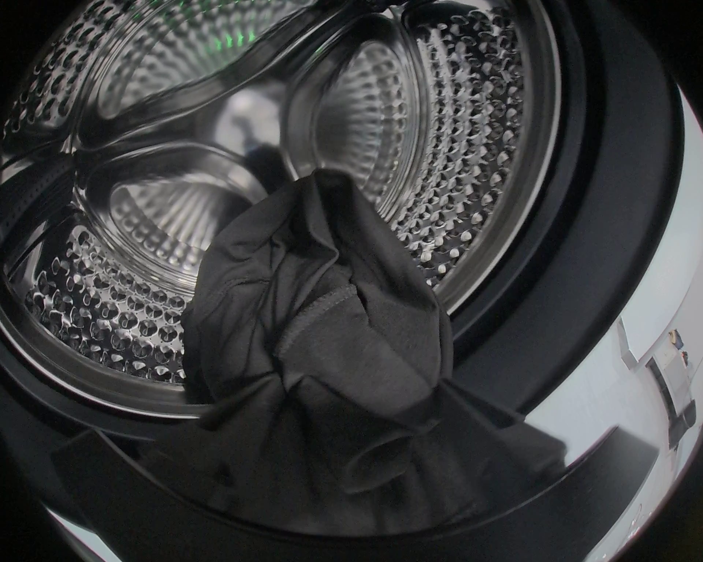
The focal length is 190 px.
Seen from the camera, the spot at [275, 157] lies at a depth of 17.7 cm.
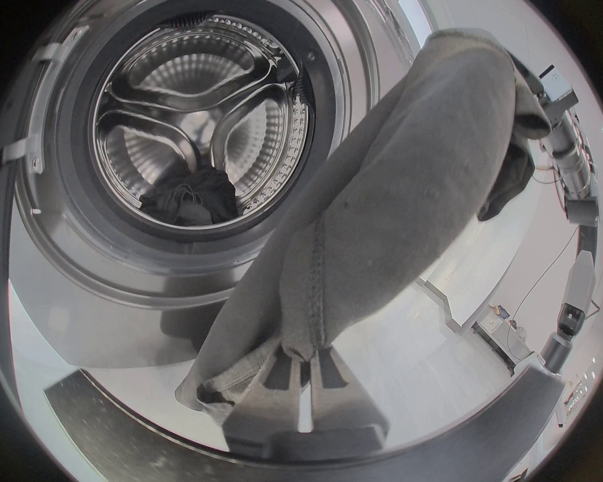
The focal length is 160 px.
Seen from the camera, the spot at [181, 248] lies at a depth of 18.5 cm.
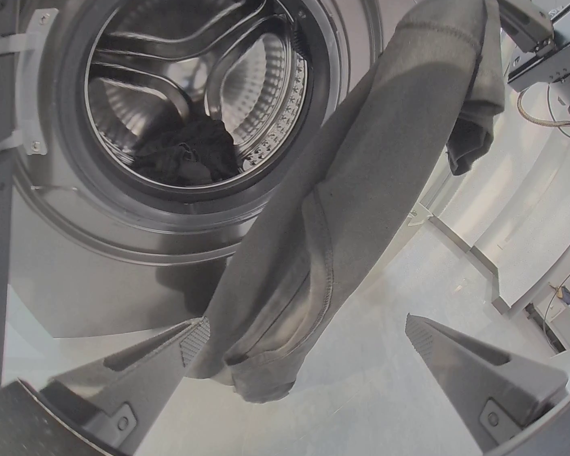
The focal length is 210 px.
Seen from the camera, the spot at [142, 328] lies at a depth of 37.3 cm.
